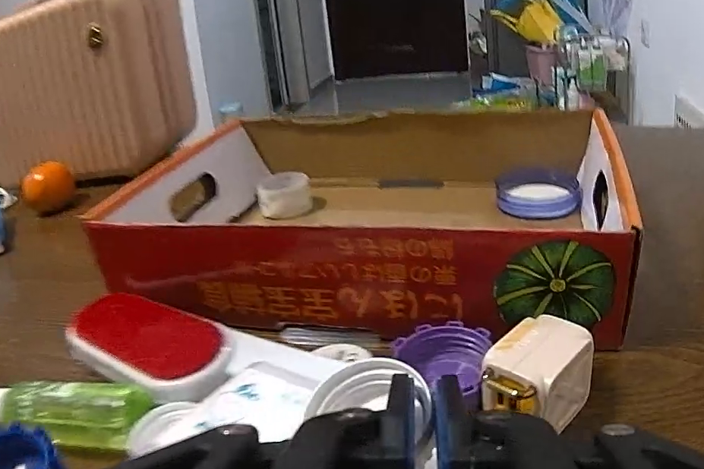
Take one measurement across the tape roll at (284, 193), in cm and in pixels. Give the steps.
Actual size ≈ 4.6 cm
Edges: (257, 200), (311, 191)
Apparent size = √((311 − 257)² + (200 − 191)²) = 55 px
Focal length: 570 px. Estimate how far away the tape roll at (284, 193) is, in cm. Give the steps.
Distance = focal length × actual size / apparent size = 570 × 4.6 / 55 = 47.7 cm
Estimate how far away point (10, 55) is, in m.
0.529
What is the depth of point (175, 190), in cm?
40.7
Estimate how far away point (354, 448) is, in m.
0.102
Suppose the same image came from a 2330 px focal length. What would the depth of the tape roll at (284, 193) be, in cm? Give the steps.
Distance = focal length × actual size / apparent size = 2330 × 4.6 / 55 = 194.9 cm
